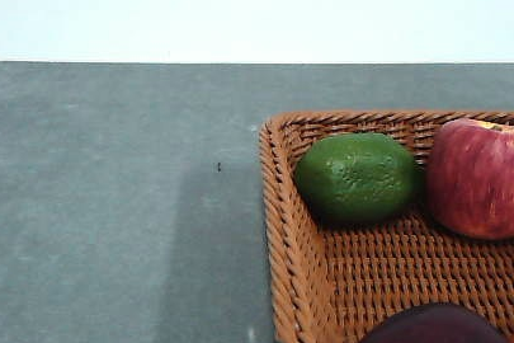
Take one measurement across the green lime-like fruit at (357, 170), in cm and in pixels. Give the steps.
Real size ≈ 5.9 cm
Opposite edges: (357, 132), (357, 226)
Apparent size = 226 − 132 = 94 px
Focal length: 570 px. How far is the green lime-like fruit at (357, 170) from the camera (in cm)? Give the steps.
Distance = focal length × real size ÷ apparent size = 570 × 5.9 ÷ 94 = 35.8 cm
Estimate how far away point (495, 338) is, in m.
0.209
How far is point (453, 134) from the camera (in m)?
0.345
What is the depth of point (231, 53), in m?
0.717
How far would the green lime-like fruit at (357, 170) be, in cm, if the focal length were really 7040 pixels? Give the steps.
Distance = focal length × real size ÷ apparent size = 7040 × 5.9 ÷ 94 = 441.9 cm
